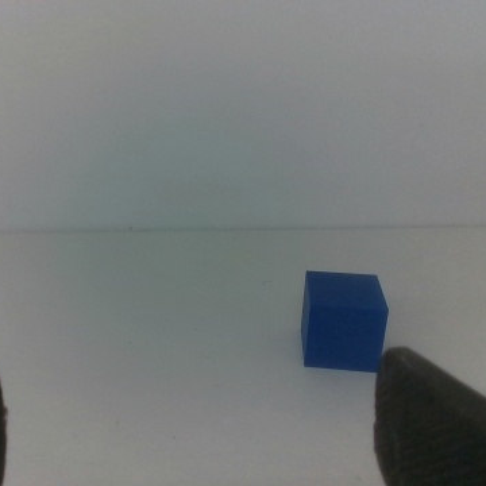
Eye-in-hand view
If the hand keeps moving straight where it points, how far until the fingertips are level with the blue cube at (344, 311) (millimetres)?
263 millimetres.
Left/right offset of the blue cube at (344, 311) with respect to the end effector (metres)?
Right 0.109 metres.
